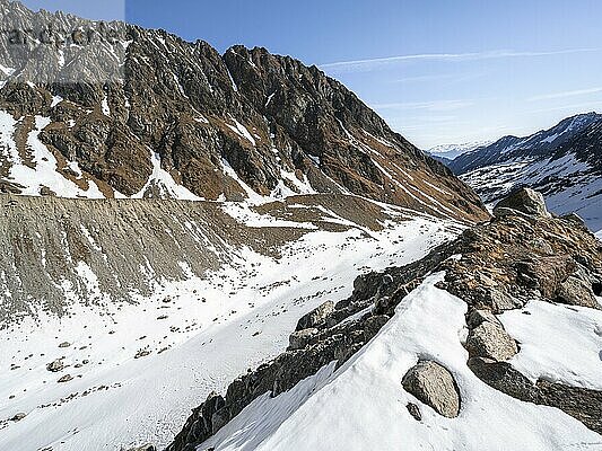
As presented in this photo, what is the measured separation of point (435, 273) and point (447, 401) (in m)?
5.47

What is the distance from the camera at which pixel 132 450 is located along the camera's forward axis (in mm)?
13946

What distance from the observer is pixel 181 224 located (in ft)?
187

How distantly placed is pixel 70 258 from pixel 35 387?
18.2 metres

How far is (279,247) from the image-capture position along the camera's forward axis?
60633 mm

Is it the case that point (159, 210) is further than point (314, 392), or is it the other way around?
point (159, 210)

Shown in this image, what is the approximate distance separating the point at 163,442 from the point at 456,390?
13294 mm

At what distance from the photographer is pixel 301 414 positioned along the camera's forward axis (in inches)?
272

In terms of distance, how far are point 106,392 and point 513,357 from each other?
2235 centimetres

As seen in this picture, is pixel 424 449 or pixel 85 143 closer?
pixel 424 449

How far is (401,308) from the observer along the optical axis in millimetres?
9949

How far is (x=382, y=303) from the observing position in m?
11.6

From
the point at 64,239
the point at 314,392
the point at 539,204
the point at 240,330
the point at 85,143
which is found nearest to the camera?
the point at 314,392

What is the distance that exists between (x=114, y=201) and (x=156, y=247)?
11.7 meters

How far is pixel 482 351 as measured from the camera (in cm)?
868

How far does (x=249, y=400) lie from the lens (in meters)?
12.2

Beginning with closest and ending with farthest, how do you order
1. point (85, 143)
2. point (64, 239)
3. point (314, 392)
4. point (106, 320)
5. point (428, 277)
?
point (314, 392) < point (428, 277) < point (106, 320) < point (64, 239) < point (85, 143)

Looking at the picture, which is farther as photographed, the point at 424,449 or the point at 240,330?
the point at 240,330

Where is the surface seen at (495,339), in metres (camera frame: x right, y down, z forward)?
(4.44, 2.62, 8.98)

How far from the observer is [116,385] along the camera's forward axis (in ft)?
77.8

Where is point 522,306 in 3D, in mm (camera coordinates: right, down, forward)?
(6139, 2244, 10916)

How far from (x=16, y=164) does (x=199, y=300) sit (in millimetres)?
45526

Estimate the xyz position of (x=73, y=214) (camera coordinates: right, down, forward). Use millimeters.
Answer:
(-27962, -1309, 47379)
